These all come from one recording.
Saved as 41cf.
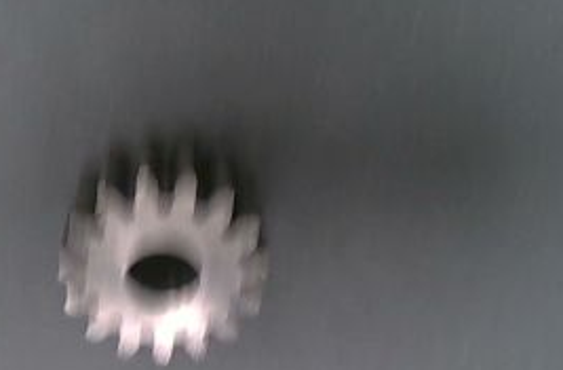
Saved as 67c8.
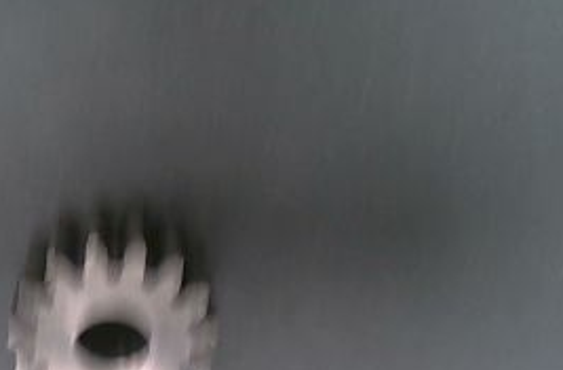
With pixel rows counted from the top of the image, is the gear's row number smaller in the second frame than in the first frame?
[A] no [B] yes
[A] no
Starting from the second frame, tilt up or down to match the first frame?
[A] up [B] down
[B] down
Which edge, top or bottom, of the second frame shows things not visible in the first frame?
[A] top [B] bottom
[A] top
